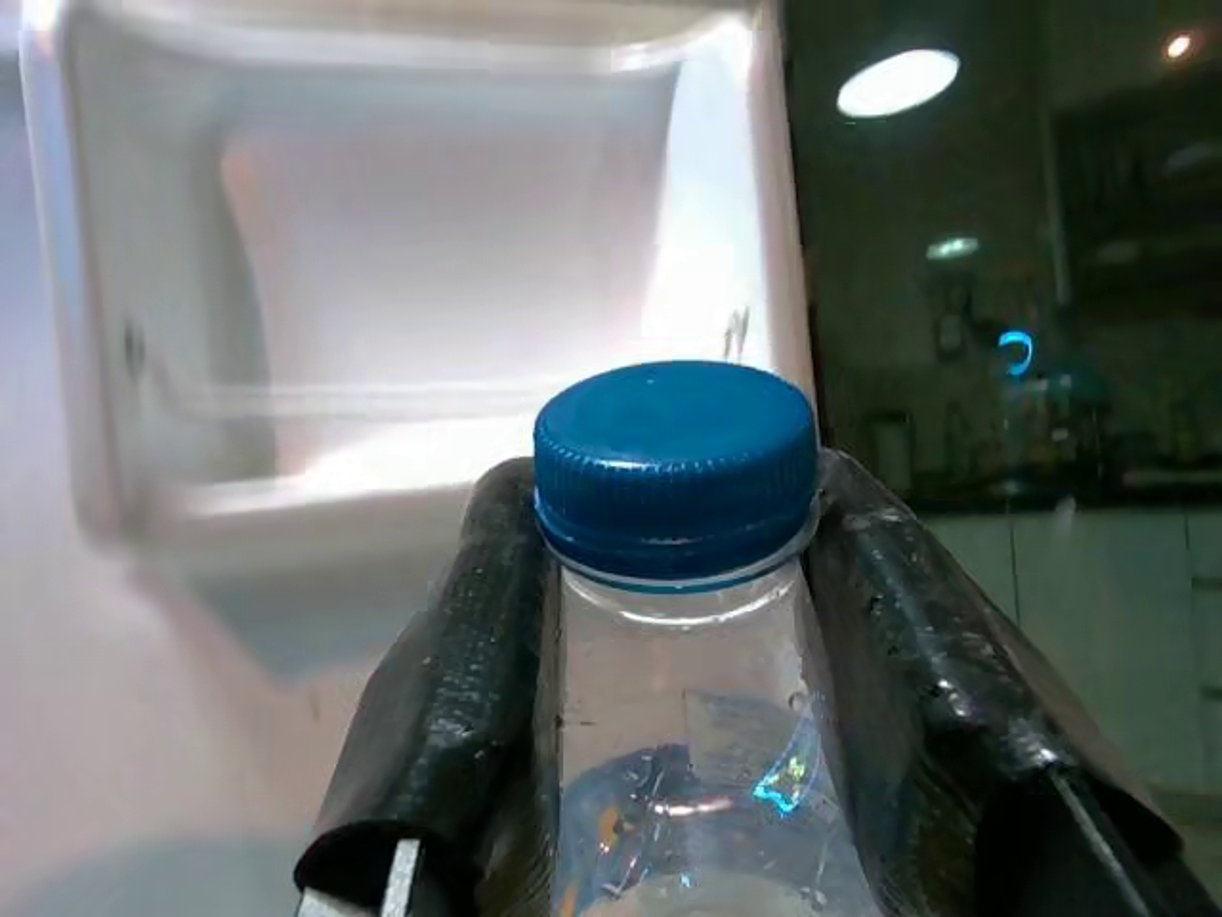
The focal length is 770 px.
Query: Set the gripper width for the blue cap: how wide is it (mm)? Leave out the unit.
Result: 27
